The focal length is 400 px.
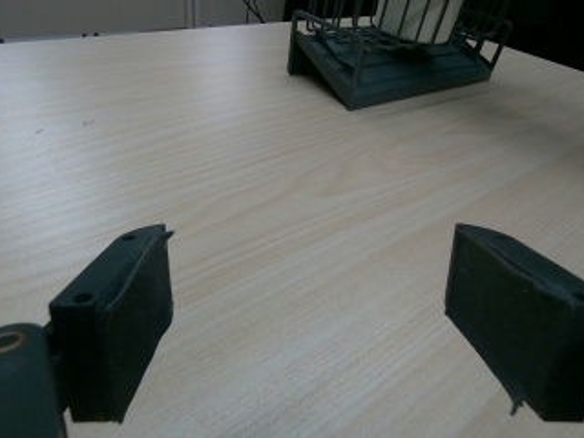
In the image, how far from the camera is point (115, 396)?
0.200ft

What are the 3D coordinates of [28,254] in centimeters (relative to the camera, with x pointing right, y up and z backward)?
(-12.7, -1.7, -18.5)

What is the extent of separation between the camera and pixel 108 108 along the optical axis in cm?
31.7

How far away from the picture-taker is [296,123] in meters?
0.339

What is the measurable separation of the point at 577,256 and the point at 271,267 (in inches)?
7.28

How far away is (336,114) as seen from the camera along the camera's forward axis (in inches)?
14.32

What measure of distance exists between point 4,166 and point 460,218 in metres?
0.287

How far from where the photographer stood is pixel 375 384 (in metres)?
0.157

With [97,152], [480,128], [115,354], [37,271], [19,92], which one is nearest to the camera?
[115,354]

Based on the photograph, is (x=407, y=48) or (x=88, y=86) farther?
(x=407, y=48)

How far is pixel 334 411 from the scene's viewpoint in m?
0.146

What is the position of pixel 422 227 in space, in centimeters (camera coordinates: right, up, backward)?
(7.9, -0.5, -24.3)

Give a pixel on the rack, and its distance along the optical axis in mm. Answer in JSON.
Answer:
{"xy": [402, 62], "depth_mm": 412}

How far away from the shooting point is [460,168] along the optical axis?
310mm

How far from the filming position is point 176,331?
0.535 ft

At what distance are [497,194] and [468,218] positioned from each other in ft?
0.159

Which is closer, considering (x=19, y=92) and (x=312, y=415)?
(x=312, y=415)

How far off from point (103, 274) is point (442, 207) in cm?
23.8
